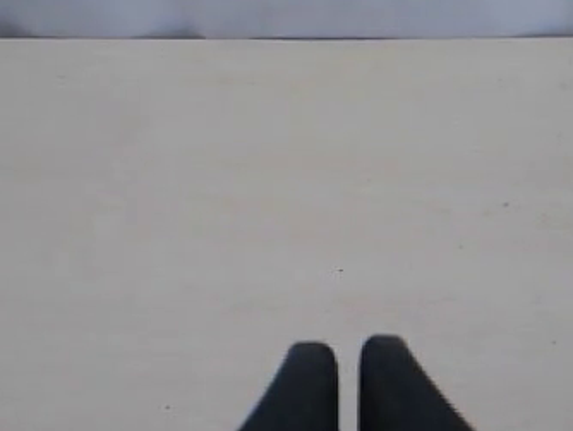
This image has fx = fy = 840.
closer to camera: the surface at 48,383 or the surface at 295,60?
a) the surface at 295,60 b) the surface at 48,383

b

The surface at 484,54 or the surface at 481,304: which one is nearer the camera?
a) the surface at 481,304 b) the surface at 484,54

a

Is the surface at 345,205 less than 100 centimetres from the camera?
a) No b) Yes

b

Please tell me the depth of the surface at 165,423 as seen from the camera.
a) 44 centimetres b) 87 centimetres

a

